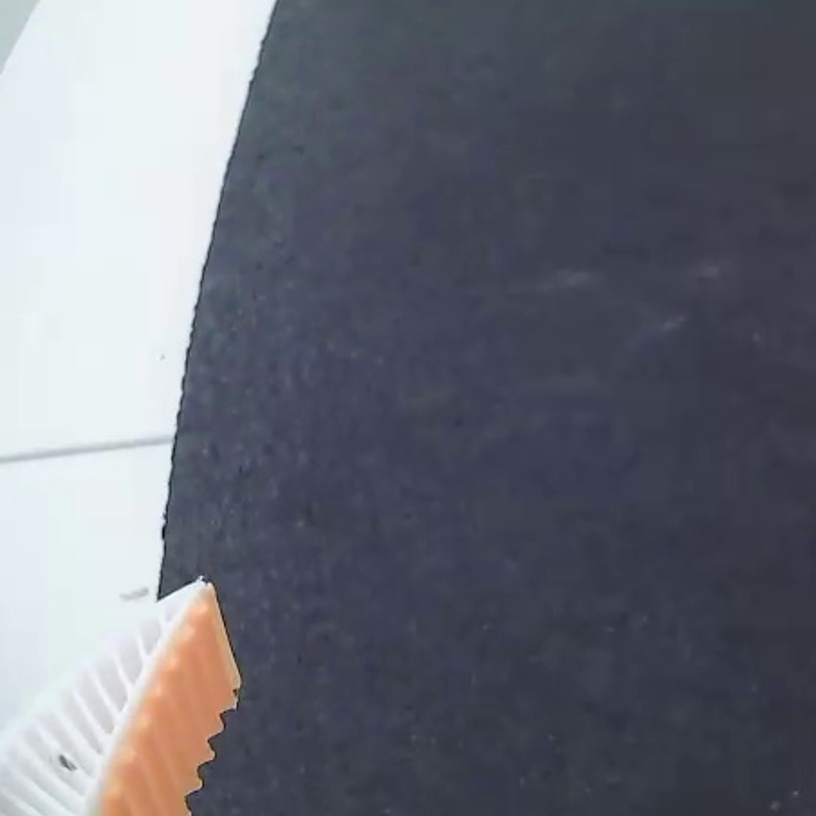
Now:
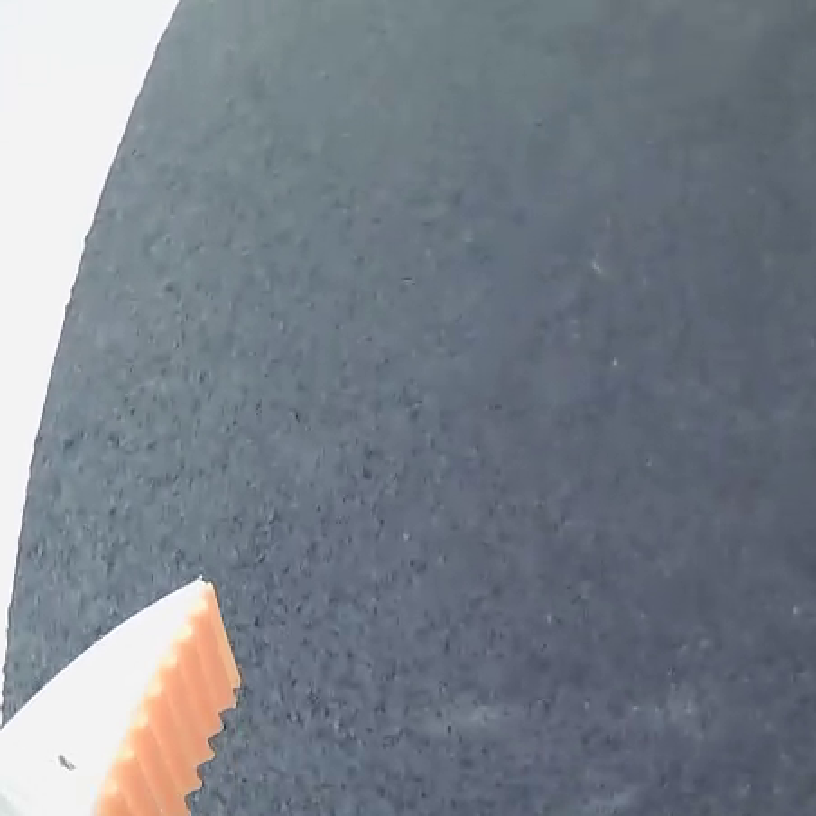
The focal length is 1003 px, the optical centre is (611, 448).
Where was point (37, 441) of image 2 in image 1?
[230, 159]
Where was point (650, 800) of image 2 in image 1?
[691, 324]
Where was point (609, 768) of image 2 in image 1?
[663, 305]
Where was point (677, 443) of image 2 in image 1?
[701, 129]
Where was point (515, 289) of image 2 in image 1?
[590, 52]
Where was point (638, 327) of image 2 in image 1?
[673, 70]
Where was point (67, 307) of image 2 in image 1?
[250, 81]
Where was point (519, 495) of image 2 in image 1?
[598, 158]
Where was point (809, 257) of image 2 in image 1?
[786, 35]
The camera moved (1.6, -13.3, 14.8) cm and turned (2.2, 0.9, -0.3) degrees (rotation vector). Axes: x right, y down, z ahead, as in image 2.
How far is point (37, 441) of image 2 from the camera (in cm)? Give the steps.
Same point in image 1: (230, 159)
Lens distortion: too large to triangulate
Estimated depth ≈ 32.8 cm
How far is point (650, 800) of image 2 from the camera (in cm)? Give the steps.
Same point in image 1: (691, 324)
Lens distortion: too large to triangulate
Estimated depth ≈ 26.2 cm
